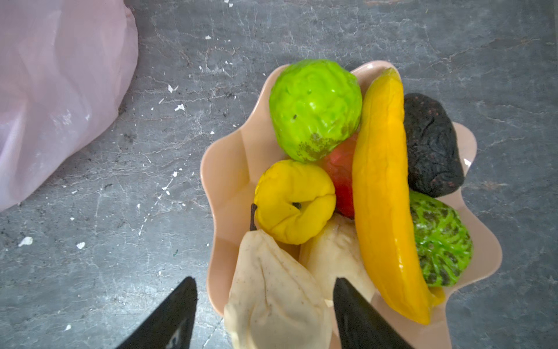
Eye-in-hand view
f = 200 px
The lateral shift required before the jaws line up with the peach plate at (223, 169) is 40 mm left.
In the gripper's camera frame, the direction toward the banana is up.
Looking down the gripper's axis, the fingertips are behind the fruits by 61 mm.
Projected onto the approach axis, the distance from the fingertips to the banana comes to 48 mm.
The side of the gripper that the banana is on is the right.
Measured along the approach axis, the fingertips are short of the peach plate by 85 mm.
